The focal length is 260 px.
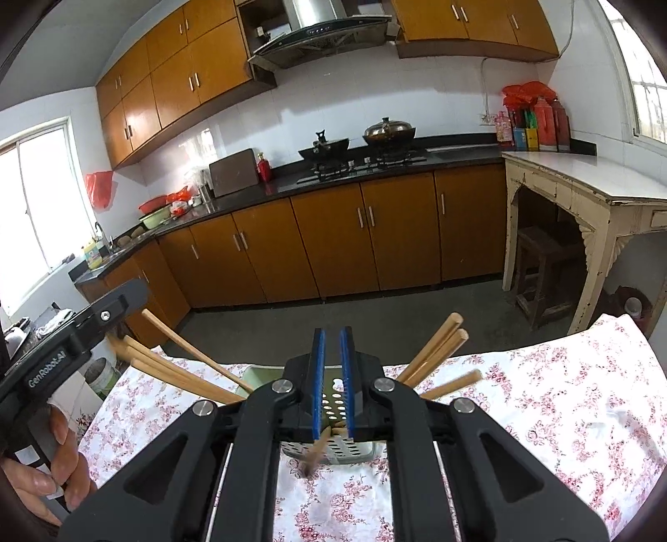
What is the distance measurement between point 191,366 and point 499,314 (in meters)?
1.379

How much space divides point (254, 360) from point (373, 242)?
93.7 centimetres

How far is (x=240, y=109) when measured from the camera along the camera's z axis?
1601 mm

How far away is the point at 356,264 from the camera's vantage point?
148.3 cm

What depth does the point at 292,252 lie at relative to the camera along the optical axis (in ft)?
4.920

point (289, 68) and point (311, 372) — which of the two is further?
point (289, 68)

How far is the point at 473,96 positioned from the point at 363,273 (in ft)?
4.897

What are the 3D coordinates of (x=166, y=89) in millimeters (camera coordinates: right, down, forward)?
(-1187, -1300, 1195)

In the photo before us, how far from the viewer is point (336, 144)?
1326 millimetres

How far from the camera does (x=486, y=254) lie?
1.321m

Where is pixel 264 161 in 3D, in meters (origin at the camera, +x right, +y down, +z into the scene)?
(-0.503, -0.800, 1.725)

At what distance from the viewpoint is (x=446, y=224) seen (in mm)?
1273

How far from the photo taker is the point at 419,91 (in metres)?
1.371

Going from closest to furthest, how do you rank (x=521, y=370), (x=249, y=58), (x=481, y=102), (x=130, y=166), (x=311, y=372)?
(x=311, y=372), (x=521, y=370), (x=249, y=58), (x=481, y=102), (x=130, y=166)

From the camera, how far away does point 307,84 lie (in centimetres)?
145.6

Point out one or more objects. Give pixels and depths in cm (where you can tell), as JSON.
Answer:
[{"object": "holder", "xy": [354, 450], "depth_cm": 24.4}, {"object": "blurred chopstick", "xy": [315, 452]}]

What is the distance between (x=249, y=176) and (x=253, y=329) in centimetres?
112.6

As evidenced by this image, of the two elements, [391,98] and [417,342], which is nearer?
[417,342]
